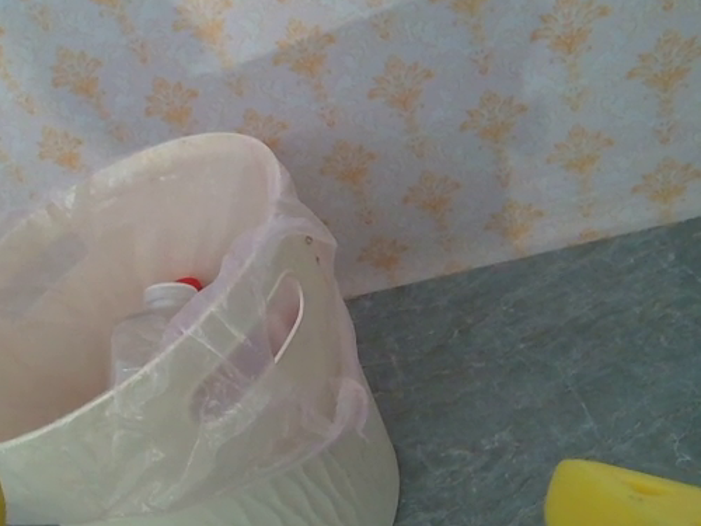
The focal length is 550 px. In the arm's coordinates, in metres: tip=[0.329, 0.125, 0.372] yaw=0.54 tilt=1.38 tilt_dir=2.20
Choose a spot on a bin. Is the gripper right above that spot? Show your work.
Bin: at (281, 508)
Spot straight below the gripper: below the image
Error right in the image ≈ -0.082 m
Error up in the image ≈ 0.112 m
Image right, in the arm's axes = (cos(yaw), sin(yaw)) = (cos(0.54), sin(0.54)) = (0.858, 0.514)
Image up, in the arm's axes = (-sin(yaw), cos(yaw)) = (-0.514, 0.858)
Move = error right · image right + error up · image up = -0.082 · (0.858, 0.514) + 0.112 · (-0.514, 0.858) = (-0.128, 0.054) m
Goal = tip + move = (0.329, 0.125) + (-0.128, 0.054) = (0.201, 0.179) m
Distance to move = √((-0.128)² + 0.054²) = 0.139 m
Lined up (within 0.02 m)? 0.139 ≥ 0.02, so no
